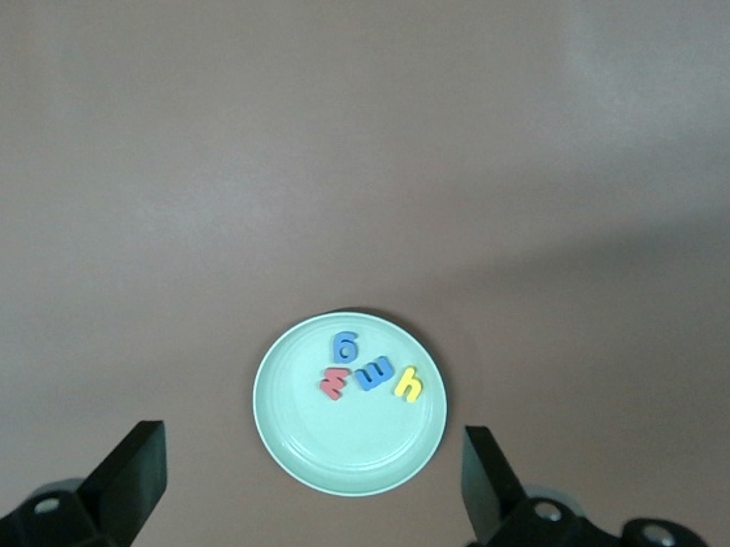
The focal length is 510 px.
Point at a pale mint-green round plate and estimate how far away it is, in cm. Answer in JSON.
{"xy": [359, 443], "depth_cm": 54.5}
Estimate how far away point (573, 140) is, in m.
0.49
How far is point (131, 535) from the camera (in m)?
0.13
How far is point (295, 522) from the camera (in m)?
0.57
